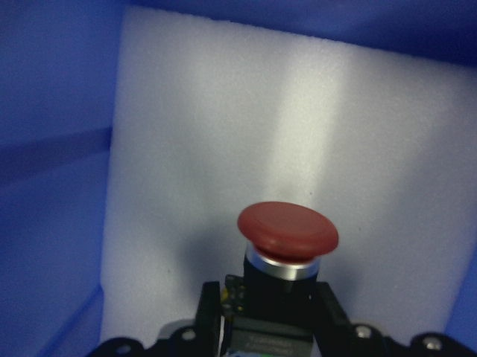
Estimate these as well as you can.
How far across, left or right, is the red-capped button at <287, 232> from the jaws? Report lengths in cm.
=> right 0.6
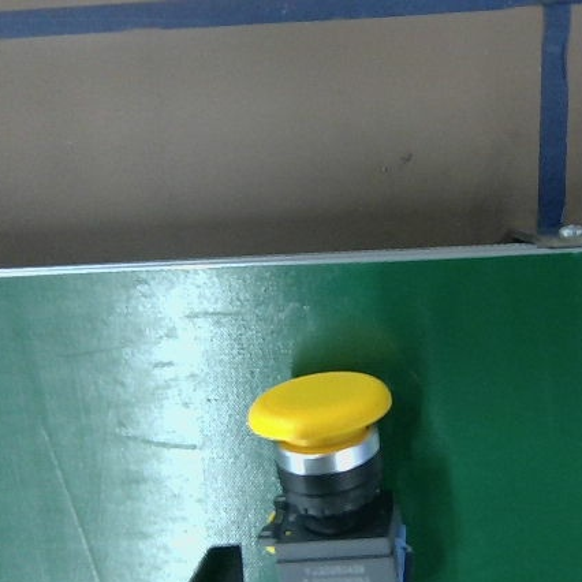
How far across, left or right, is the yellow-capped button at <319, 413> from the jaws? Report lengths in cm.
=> left 3.0
